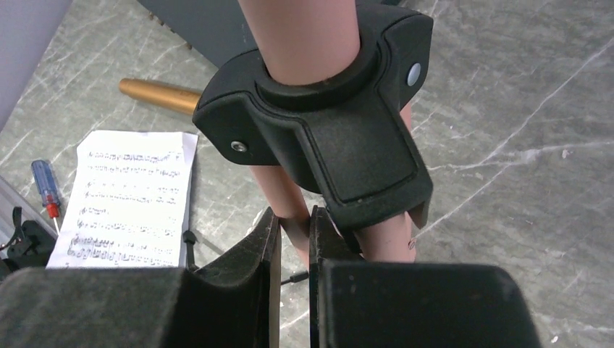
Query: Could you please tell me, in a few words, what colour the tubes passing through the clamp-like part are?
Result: Pinkish beige
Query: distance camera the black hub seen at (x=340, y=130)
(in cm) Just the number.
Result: 8.9
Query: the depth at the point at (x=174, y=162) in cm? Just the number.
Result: 44.2
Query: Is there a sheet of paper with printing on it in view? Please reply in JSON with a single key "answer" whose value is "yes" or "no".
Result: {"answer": "yes"}
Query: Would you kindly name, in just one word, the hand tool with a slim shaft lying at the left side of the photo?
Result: Screwdriver
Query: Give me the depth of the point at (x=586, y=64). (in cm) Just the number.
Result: 32.9
